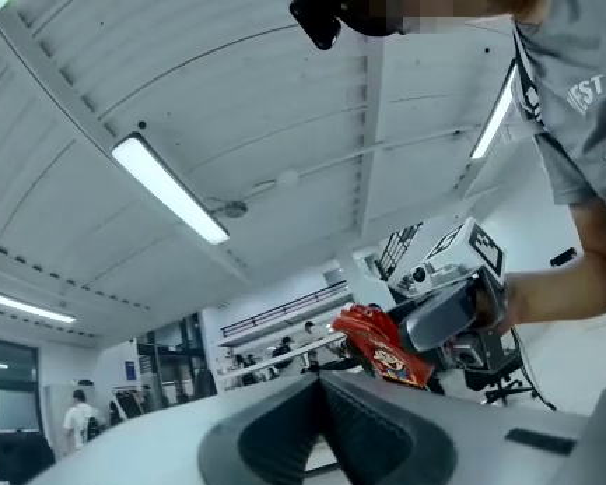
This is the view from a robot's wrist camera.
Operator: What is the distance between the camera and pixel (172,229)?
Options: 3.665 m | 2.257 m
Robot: 2.257 m
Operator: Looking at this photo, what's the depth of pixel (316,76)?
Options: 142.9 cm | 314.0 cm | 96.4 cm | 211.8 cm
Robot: 142.9 cm
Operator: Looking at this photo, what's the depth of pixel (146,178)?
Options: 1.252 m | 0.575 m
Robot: 1.252 m
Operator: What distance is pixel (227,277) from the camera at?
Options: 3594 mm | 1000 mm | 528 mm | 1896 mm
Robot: 3594 mm
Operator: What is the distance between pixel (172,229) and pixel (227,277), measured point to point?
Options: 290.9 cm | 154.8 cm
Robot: 154.8 cm
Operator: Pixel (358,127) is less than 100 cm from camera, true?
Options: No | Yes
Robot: No
